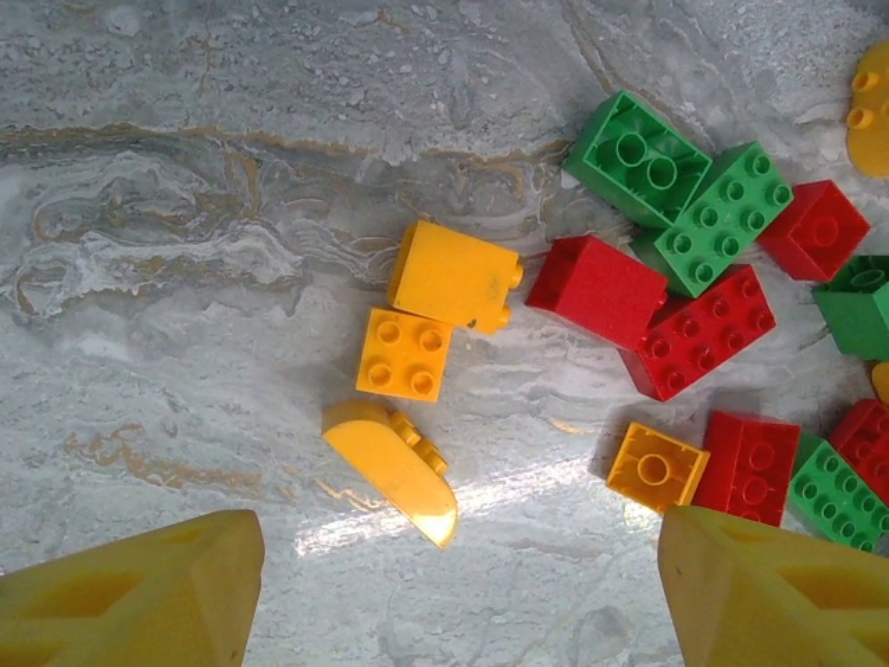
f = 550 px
Quick check: the red lego seen at column 820, row 229 wider than 60 mm? Return JSON.
Answer: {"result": false}
what length is the green brick seen at column 631, row 159
Use millimeters. Return JSON.
Answer: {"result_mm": 51}
Distance between the green brick seen at column 631, row 159 and the red lego seen at column 820, row 229 please
Use millimeters. Return JSON.
Answer: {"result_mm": 94}
